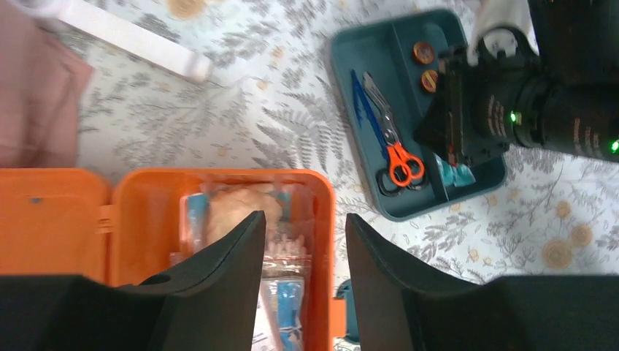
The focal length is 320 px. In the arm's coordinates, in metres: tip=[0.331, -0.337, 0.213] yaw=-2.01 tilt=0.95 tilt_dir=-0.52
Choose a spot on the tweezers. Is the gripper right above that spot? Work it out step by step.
Tweezers: at (360, 95)
Going straight down, the gripper lands at: (289, 209)
Gap right in the picture ≈ 0.081 m
Gap up in the picture ≈ 0.131 m
Picture right, in the arm's axes = (cos(yaw), sin(yaw)) = (cos(-2.01), sin(-2.01)) = (-0.425, -0.905)
Picture up, in the arm's axes = (-sin(yaw), cos(yaw)) = (0.905, -0.425)
Move = gap right * picture right + gap up * picture up = 0.081 * (-0.425, -0.905) + 0.131 * (0.905, -0.425) = (0.084, -0.129) m
Goal = tip + move = (0.331, -0.337) + (0.084, -0.129) = (0.415, -0.466) m
Length of the move = sqrt(0.084^2 + (-0.129)^2) = 0.154 m
Lined up (within 0.02 m)? 0.154 >= 0.02, so no
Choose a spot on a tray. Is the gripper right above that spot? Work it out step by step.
Tray: at (372, 47)
Going straight down, the gripper lands at: (289, 209)
Gap right in the picture ≈ 0.096 m
Gap up in the picture ≈ 0.190 m
Picture right, in the arm's axes = (cos(yaw), sin(yaw)) = (cos(-2.01), sin(-2.01)) = (-0.425, -0.905)
Picture up, in the arm's axes = (-sin(yaw), cos(yaw)) = (0.905, -0.425)
Move = gap right * picture right + gap up * picture up = 0.096 * (-0.425, -0.905) + 0.190 * (0.905, -0.425) = (0.131, -0.168) m
Goal = tip + move = (0.331, -0.337) + (0.131, -0.168) = (0.462, -0.505) m
Length of the move = sqrt(0.131^2 + (-0.168)^2) = 0.213 m
Lined up (within 0.02 m)? 0.213 >= 0.02, so no
